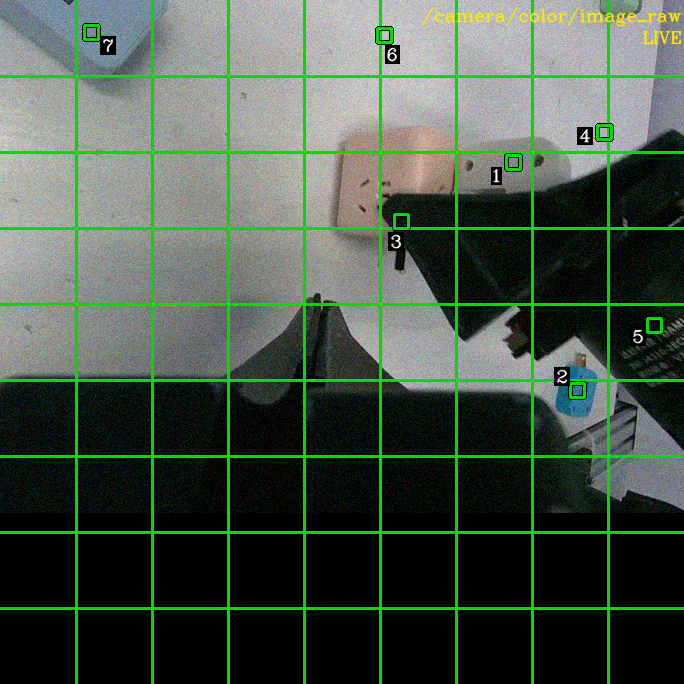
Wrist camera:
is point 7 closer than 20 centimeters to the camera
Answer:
Yes.
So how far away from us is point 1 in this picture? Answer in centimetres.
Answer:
20.0 centimeters.
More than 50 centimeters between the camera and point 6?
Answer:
No.
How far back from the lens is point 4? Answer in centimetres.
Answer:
49.1 centimeters.
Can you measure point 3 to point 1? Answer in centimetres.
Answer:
6.0 centimeters.
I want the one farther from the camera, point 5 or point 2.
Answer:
Point 2.
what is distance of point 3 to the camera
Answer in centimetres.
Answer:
20.5 centimeters.
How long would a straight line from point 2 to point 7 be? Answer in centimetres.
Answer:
53.2 centimeters.
